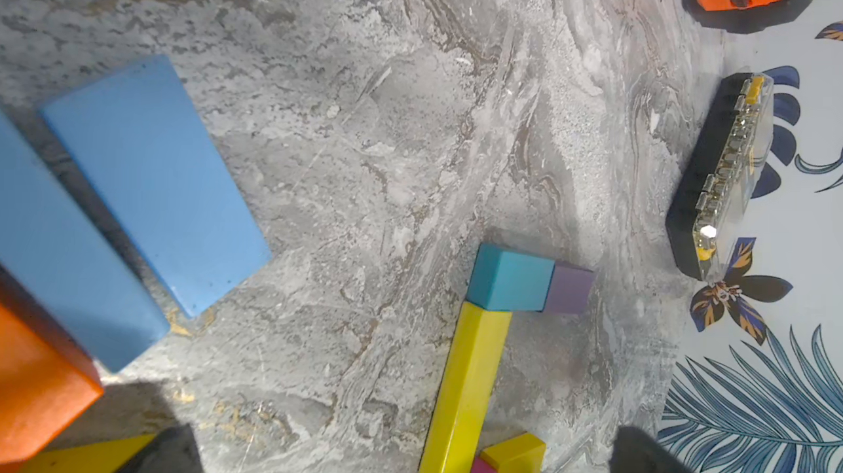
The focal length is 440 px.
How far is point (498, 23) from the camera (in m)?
0.208
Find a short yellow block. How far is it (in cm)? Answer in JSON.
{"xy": [515, 457], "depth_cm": 27.7}
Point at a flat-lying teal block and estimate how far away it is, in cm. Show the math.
Location: (511, 277)
Edges: (502, 310), (517, 252)
Size in the image = √((517 − 502)² + (310 − 252)²) = 60 px
Physical size ≈ 3.0 cm
Distance = focal length × physical size / size in the image = 440 × 3.0 / 60 = 22.0 cm
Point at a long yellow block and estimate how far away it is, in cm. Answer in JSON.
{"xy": [468, 381], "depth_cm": 22.1}
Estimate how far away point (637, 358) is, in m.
0.463
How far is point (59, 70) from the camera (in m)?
0.103
